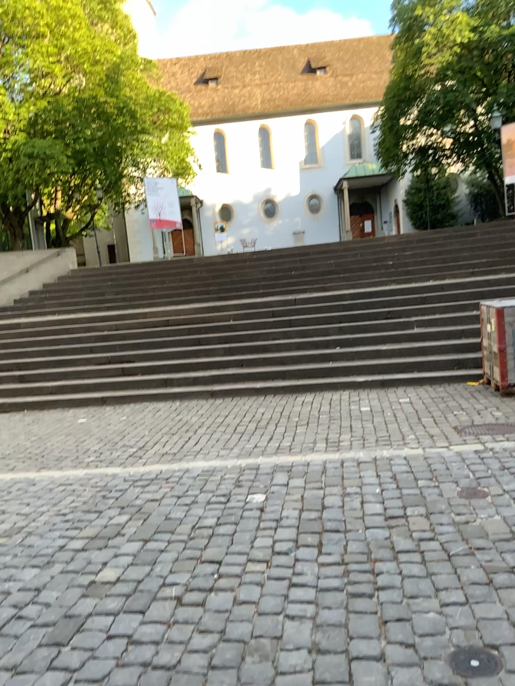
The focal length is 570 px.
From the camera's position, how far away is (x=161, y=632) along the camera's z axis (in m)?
2.35

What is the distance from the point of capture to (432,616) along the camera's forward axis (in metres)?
2.27

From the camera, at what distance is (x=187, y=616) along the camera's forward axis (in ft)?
8.02

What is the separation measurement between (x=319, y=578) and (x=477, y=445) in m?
2.50

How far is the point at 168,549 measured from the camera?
3.19m

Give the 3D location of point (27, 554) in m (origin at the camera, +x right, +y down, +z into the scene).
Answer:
(-1.33, 1.27, 3.31)

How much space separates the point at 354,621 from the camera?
229 centimetres

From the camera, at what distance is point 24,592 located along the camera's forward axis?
2.83 metres

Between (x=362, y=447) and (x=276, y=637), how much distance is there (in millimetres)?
2833

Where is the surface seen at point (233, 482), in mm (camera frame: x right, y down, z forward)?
(-177, 1131, 4383)

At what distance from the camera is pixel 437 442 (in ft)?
15.9

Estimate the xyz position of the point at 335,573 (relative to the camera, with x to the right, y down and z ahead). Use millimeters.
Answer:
(378, 1141, 2729)

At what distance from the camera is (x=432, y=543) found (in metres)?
2.97

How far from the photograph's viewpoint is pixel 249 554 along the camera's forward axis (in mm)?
3016

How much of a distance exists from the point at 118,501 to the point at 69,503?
0.36 m
